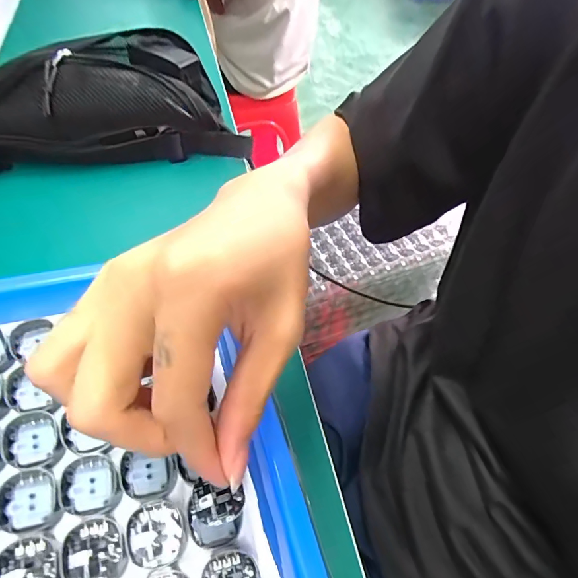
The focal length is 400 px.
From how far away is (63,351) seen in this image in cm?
13.7

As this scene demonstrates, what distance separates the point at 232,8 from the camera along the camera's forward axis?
41.06 inches

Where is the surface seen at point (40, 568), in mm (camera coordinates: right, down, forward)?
(-107, 120, 152)

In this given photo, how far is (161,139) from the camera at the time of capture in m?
0.444

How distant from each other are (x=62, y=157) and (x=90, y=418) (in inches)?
15.09

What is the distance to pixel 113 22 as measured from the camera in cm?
84.5

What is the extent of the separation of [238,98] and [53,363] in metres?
1.047

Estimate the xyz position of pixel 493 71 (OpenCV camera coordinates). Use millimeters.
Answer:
(111, -115, 236)

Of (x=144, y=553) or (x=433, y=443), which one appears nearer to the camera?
(x=144, y=553)

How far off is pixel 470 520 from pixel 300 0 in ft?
3.372

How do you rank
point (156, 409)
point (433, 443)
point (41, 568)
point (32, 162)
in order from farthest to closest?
point (32, 162) → point (433, 443) → point (41, 568) → point (156, 409)

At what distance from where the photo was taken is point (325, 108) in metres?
2.104

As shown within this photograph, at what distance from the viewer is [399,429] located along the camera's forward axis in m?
0.321

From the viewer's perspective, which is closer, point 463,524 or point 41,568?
point 41,568

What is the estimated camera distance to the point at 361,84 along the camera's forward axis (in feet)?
7.738

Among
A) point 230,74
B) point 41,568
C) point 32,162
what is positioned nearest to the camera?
point 41,568

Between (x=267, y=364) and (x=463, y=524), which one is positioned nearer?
(x=267, y=364)

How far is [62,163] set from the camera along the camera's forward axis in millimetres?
426

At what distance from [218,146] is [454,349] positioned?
1.084 ft

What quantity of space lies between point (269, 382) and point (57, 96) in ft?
1.360

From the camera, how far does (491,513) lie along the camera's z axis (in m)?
0.268

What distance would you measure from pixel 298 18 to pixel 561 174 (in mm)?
945

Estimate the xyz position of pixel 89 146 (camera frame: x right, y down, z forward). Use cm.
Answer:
(-20.2, -13.8, 42.5)
